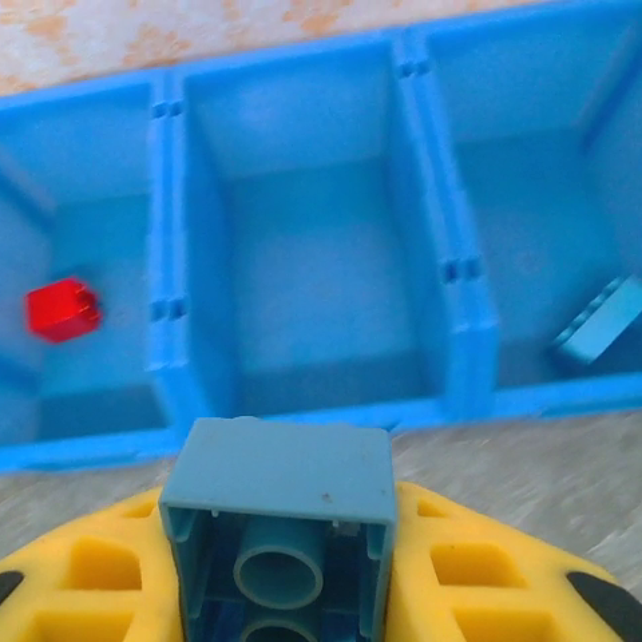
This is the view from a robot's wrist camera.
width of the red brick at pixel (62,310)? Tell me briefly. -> Probably around 0.055 m.
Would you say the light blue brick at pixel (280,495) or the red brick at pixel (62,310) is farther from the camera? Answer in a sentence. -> The red brick lies farther out.
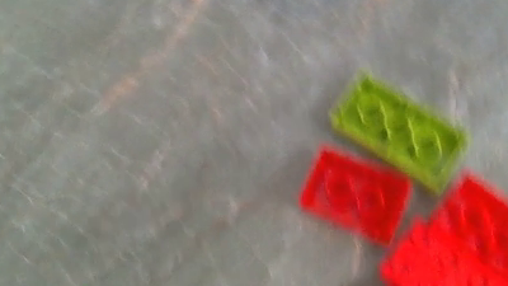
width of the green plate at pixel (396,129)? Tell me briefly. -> Probably around 0.033 m.
